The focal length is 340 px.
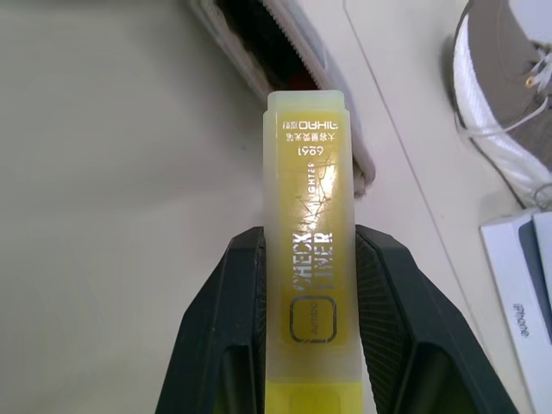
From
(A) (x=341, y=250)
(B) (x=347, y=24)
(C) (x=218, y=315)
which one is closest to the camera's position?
(C) (x=218, y=315)

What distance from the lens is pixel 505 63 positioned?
30.9cm

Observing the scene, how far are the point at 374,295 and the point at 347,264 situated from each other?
15mm

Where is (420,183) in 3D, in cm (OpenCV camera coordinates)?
(12.1, -1.9, 27.6)

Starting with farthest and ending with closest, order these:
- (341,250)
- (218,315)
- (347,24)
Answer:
(347,24), (341,250), (218,315)

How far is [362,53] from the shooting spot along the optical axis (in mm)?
267

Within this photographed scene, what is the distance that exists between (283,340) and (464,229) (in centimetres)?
27.9

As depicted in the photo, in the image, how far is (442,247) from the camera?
0.276 meters

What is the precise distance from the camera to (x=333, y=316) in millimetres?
84

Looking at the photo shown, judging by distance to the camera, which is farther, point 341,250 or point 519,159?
point 519,159

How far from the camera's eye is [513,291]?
0.305m

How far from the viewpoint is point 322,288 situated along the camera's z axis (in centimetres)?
8.5

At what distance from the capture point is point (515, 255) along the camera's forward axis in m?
0.303

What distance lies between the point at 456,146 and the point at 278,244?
307 mm

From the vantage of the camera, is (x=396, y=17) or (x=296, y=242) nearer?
(x=296, y=242)

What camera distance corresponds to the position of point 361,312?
8.2 centimetres

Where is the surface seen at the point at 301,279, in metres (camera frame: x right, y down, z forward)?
(0.007, 0.018, 0.086)

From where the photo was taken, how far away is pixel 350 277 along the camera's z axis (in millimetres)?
86

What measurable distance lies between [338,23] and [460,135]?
0.174 metres

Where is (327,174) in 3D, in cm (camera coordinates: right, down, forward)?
(1.5, -0.9, 9.2)

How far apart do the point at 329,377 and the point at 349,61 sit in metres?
0.233

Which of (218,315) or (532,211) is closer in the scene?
(218,315)

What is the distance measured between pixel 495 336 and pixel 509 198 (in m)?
0.159
